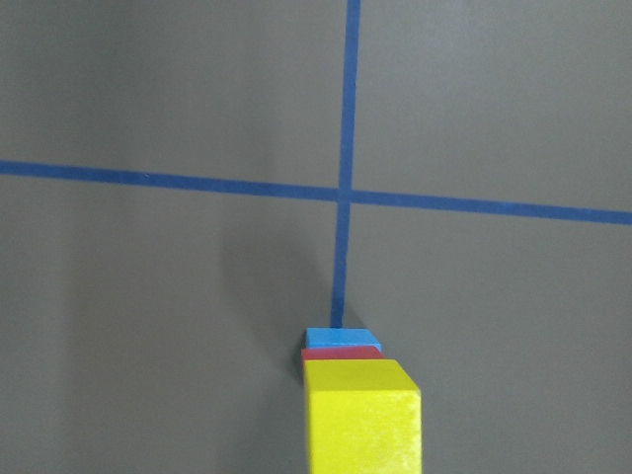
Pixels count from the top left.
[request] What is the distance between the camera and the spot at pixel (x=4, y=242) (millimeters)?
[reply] 332 millimeters
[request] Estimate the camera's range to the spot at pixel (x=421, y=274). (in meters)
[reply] 0.351 meters
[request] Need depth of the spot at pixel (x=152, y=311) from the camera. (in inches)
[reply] 13.3 inches
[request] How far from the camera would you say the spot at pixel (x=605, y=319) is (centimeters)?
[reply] 36.0 centimeters
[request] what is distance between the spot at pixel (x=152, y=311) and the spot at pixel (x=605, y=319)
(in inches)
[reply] 13.8 inches
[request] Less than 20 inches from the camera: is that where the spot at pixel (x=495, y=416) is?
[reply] Yep
